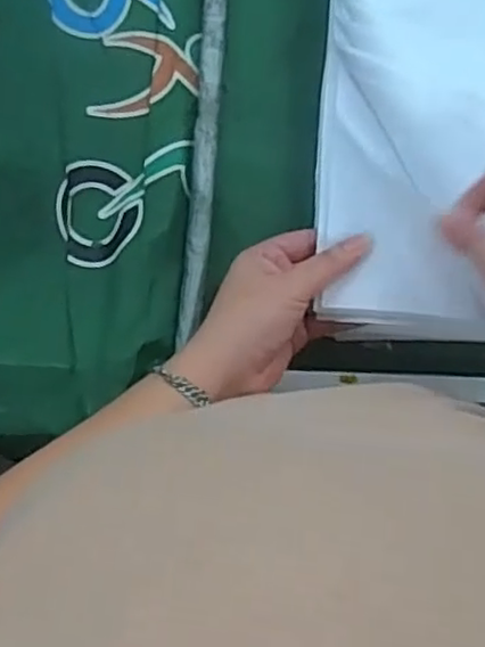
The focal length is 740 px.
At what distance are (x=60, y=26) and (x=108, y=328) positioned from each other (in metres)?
0.220

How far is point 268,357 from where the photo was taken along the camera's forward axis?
1.480 ft

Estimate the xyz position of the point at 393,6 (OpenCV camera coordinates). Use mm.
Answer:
(93, -199, 477)

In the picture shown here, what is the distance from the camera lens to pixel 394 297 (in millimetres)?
474

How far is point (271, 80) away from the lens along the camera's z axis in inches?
21.00

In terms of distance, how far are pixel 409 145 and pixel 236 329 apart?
16.0 cm

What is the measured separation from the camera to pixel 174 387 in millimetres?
423

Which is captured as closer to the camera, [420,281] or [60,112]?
[420,281]

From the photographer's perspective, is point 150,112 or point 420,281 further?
point 150,112

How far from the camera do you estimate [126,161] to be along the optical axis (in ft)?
1.695

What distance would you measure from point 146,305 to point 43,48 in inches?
7.94

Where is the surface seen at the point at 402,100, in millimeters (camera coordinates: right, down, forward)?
(99, -140, 478)

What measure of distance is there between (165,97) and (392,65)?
0.502 feet

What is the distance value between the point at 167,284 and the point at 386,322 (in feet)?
0.473

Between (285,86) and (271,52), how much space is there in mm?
27

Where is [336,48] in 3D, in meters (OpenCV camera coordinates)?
(0.059, -0.175, 0.480)

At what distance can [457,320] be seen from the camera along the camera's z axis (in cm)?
46.9

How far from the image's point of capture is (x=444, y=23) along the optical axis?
0.483 m

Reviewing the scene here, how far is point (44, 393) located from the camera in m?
0.491

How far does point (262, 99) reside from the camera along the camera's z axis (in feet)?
1.751
